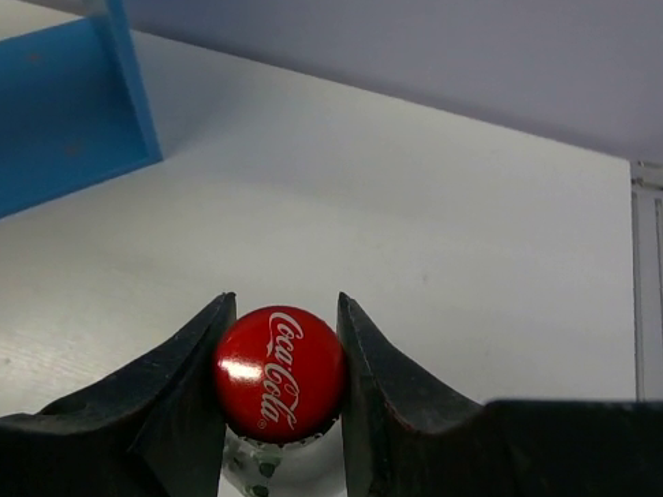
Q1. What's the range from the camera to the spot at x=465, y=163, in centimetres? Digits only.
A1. 58.4

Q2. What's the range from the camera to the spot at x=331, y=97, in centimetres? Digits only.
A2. 59.2

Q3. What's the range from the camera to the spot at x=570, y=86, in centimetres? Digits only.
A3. 55.6

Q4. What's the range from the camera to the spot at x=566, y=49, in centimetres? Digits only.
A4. 51.7

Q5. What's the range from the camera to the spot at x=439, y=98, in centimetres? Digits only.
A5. 60.8

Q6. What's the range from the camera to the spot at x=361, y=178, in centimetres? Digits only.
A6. 55.7

